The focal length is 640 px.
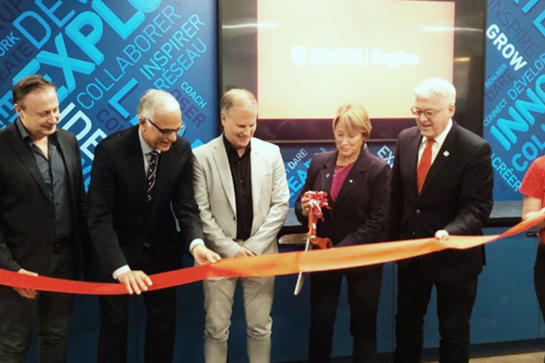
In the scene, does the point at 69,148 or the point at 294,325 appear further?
the point at 294,325

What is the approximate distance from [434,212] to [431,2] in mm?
1829

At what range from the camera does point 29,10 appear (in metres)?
3.63

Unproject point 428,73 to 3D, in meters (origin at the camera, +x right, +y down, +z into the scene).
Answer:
(1.04, -0.72, 4.36)

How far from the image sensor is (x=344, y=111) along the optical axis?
118 inches

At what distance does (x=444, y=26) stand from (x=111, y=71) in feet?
7.20

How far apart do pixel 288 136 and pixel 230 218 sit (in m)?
1.24

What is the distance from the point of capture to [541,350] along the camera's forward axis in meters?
4.27

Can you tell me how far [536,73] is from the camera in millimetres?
4586

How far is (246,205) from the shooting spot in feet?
10.0

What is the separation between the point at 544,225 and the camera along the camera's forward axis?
2.94 metres

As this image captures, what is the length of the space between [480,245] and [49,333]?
6.80 feet

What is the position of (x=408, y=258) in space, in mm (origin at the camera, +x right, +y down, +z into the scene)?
(674, 382, 3203)

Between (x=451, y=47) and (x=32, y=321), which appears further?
(x=451, y=47)

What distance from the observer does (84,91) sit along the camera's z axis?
3.77 metres

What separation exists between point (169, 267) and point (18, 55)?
62.9 inches

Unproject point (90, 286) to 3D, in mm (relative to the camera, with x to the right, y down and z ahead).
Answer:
(-789, 455, 2749)

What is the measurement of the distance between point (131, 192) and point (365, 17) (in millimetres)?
2129

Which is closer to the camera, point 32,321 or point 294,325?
point 32,321

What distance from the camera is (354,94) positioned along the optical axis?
4.25 m

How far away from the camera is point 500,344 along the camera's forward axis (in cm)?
420
